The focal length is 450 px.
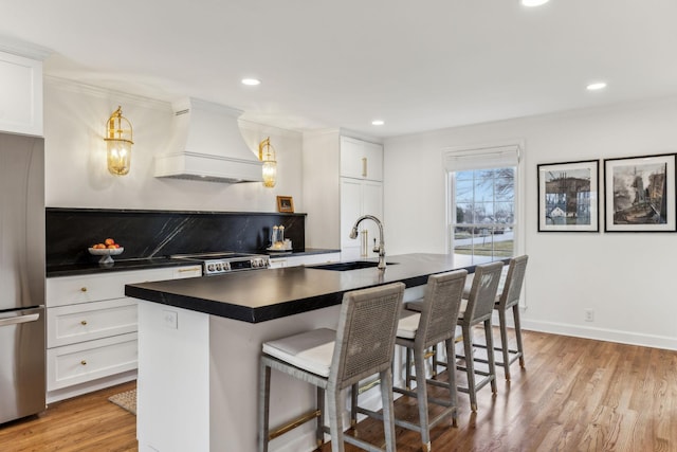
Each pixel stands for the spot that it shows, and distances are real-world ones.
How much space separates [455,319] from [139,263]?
8.63ft

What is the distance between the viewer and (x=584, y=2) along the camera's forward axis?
7.79 feet

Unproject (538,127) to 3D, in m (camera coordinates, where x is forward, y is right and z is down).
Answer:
(4.97, 2.24, -1.10)

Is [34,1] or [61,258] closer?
[34,1]

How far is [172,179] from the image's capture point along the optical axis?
14.6 feet

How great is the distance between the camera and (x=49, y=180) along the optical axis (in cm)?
364

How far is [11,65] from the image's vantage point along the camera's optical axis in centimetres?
286

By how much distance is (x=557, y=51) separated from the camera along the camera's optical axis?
306cm

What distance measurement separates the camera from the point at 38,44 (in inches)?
114

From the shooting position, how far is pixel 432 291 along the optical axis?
2.27 meters

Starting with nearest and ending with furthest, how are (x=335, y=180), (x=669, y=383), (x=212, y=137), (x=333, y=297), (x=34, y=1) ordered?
(x=333, y=297) → (x=34, y=1) → (x=669, y=383) → (x=212, y=137) → (x=335, y=180)

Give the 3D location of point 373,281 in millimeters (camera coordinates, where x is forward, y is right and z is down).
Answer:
(2355, 187, 291)

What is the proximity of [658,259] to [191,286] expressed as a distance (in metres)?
4.40

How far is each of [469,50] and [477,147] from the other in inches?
99.3

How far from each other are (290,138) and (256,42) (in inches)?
111

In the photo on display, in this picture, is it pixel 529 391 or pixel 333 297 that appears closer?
pixel 333 297

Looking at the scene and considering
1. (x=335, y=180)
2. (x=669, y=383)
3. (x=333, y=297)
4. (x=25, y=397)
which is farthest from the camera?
(x=335, y=180)

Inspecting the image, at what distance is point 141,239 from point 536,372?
3.66 metres

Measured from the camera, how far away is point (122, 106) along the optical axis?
4047mm

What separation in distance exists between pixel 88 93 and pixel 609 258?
5.20 m

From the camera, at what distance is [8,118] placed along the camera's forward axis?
9.26 feet

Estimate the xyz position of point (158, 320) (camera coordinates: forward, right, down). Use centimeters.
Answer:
(208, -84, 44)

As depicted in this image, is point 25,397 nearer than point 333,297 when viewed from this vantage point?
No
